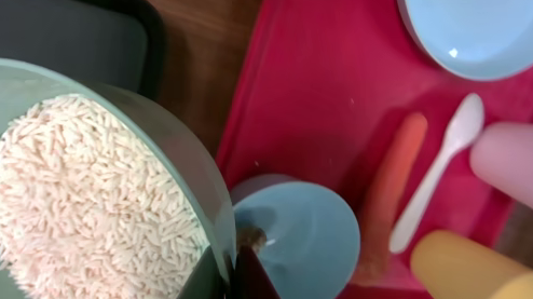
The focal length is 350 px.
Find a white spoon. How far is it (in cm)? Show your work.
Position in the image: (463, 131)
Opposite edges: (390, 251), (481, 100)
Apparent span = √((481 − 390)² + (251 − 100)²) = 176 px
True span ≈ 15.6 cm
Distance from the camera = focal length × true span ÷ apparent span = 350 × 15.6 ÷ 176 = 31.0 cm
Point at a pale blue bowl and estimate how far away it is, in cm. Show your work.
Position in the image: (302, 214)
Opposite edges: (268, 175), (339, 293)
Apparent span = √((339 − 268)² + (293 − 175)²) = 138 px
True span ≈ 10.5 cm
Distance from the camera = focal length × true span ÷ apparent span = 350 × 10.5 ÷ 138 = 26.6 cm
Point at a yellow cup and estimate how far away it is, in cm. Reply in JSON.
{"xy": [494, 295], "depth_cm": 25.8}
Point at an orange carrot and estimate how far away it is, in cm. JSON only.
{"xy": [379, 207], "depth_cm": 29.6}
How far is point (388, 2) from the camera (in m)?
0.262
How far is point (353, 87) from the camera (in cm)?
27.4
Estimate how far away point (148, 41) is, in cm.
22.9
